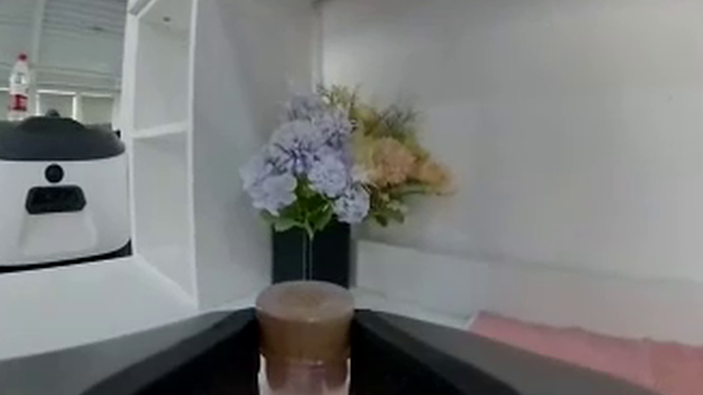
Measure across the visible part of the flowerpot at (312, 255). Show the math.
Real size ≈ 14.6 cm
Edge pixels: (274, 255), (351, 255)
Apparent size = 351 − 274 = 77 px
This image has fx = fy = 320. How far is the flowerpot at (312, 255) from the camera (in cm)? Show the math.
Depth = focal length × real size / apparent size = 320 × 14.6 / 77 = 60.7 cm
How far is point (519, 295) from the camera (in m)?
0.468
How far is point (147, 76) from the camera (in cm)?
72.4
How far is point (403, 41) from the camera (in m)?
0.583
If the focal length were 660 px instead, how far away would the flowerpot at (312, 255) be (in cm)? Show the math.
Depth = focal length × real size / apparent size = 660 × 14.6 / 77 = 125.1 cm
